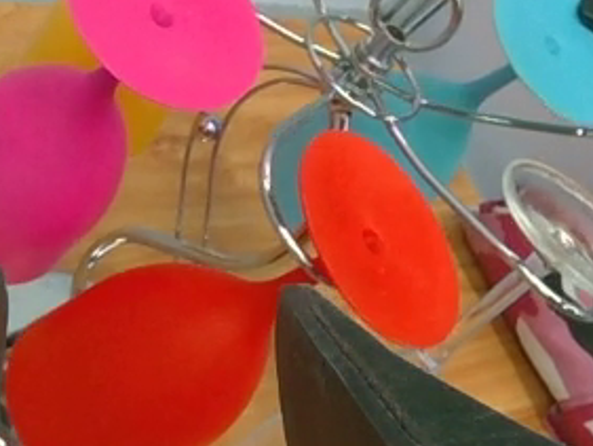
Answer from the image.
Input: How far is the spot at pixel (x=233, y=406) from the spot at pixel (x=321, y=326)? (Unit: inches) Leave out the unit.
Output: 8.7
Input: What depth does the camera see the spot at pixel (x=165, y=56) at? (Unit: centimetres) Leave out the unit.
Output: 29.0
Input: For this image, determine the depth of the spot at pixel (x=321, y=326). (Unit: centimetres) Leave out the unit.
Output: 12.0
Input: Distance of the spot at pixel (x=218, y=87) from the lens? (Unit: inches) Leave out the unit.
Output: 11.7
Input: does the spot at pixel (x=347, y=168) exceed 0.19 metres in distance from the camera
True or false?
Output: true
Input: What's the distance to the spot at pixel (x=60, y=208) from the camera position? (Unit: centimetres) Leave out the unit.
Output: 35.9
